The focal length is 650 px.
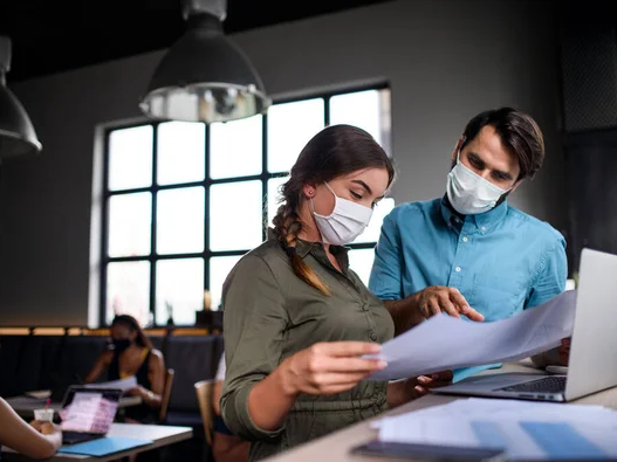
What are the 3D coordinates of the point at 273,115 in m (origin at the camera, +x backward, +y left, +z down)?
(-6.19, 0.33, -1.10)

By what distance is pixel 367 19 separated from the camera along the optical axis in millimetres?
5728

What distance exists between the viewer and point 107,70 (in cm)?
687

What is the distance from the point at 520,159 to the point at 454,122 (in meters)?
3.79

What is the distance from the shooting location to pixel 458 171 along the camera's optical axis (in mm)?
1727

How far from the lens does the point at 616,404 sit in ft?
2.98

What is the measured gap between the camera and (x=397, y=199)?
5.48 metres

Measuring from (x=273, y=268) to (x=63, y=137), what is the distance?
6.53 meters

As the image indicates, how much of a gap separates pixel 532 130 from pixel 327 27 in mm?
4515

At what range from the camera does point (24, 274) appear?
23.1 ft

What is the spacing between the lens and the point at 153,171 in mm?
6625

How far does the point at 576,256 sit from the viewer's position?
425 cm

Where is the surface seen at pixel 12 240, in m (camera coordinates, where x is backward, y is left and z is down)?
(-7.15, 3.27, 0.10)

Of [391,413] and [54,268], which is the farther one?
[54,268]

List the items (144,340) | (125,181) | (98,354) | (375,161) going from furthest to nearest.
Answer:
(125,181)
(98,354)
(144,340)
(375,161)

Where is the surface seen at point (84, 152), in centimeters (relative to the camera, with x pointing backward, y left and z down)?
(-686, 237, -83)

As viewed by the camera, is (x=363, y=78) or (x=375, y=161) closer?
(x=375, y=161)

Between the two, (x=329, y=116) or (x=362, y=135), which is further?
(x=329, y=116)

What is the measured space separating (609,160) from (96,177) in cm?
488

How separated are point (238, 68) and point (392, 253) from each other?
1.42 meters

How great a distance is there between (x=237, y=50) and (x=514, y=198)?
9.37 ft

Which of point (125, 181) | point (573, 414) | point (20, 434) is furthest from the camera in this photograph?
point (125, 181)

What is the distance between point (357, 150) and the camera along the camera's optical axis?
1279 millimetres
